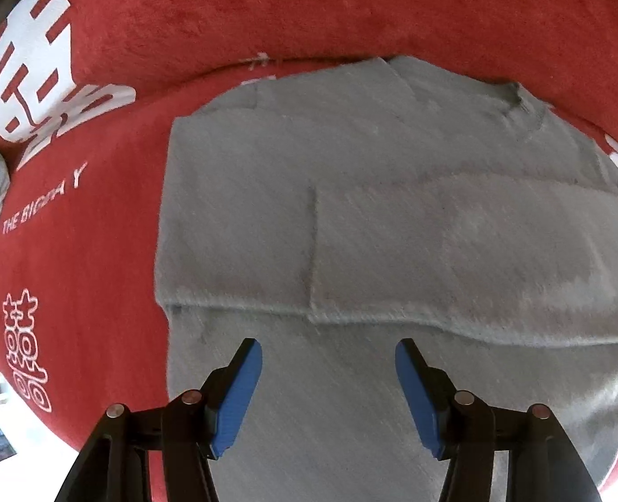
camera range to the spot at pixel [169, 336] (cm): 16.5
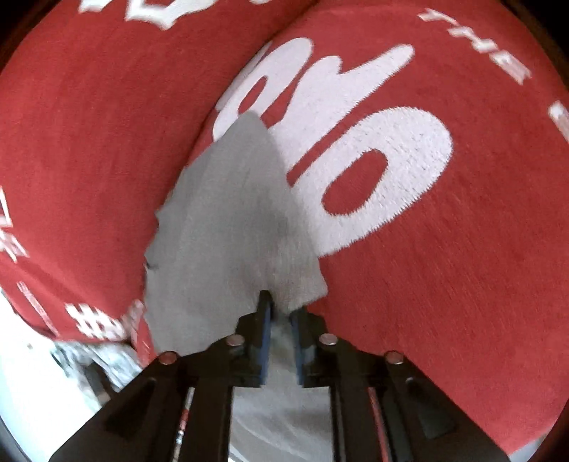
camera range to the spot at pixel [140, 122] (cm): 15.1
